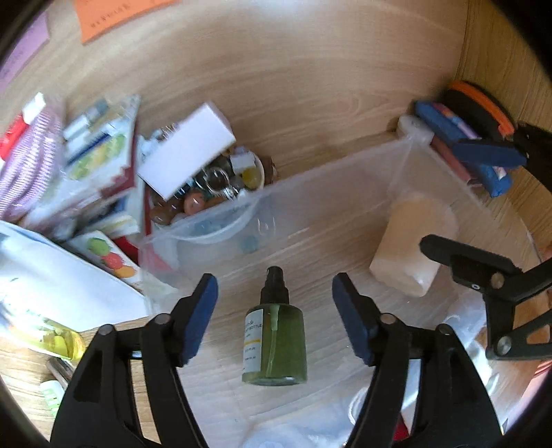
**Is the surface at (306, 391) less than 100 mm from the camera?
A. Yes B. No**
B. No

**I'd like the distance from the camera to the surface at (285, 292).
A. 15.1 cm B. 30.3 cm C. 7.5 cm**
A. 15.1 cm

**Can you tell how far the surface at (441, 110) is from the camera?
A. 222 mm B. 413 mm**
A. 222 mm

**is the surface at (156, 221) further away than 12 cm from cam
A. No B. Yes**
B. Yes

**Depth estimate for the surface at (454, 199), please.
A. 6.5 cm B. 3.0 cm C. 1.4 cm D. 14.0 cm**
D. 14.0 cm

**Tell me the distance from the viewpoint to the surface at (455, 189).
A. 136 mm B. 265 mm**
A. 136 mm

